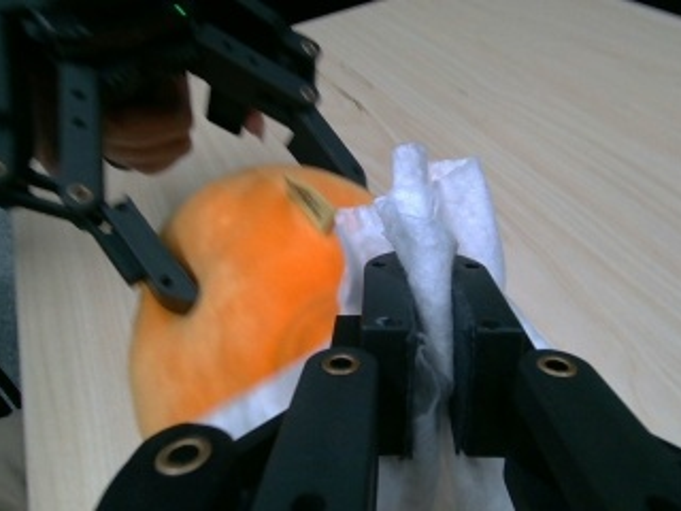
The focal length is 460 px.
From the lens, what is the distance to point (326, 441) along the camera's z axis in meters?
0.054

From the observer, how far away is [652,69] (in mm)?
371

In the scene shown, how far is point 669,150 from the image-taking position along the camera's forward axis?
0.298m

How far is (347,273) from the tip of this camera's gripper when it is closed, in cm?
1.6

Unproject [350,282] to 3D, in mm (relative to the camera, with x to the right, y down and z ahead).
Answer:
(3, 7, 113)

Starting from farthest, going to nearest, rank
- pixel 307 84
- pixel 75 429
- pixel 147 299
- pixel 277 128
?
pixel 277 128, pixel 75 429, pixel 307 84, pixel 147 299

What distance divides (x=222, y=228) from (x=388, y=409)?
83 millimetres

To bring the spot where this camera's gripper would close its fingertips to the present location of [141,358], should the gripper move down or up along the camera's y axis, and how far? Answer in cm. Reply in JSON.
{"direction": "down", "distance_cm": 2.2}

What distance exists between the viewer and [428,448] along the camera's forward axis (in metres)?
0.082

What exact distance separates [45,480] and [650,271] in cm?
30.3

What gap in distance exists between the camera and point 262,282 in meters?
0.119

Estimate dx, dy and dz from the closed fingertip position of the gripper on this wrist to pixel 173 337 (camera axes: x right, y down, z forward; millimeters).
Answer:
(-64, 14, 22)

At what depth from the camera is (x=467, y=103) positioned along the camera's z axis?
365mm

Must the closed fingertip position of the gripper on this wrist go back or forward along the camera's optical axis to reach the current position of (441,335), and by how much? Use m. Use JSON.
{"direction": "back", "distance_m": 0.022}

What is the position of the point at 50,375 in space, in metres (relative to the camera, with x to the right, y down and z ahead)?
(-0.144, 0.060, 0.239)

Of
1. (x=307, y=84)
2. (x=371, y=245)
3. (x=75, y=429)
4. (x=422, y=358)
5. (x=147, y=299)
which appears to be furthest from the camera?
(x=75, y=429)

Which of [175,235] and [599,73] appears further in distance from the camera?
[599,73]

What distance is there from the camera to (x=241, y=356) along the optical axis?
0.107m

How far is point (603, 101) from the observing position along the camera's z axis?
347mm

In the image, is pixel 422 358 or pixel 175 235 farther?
pixel 175 235

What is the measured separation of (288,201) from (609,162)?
25.7cm

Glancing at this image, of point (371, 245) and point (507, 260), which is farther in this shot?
point (507, 260)

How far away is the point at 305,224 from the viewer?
0.415 ft

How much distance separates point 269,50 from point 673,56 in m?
0.386

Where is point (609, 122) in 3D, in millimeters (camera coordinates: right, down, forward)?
(199, -99, 327)

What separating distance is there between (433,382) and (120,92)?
145 mm

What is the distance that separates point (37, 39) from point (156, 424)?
0.410ft
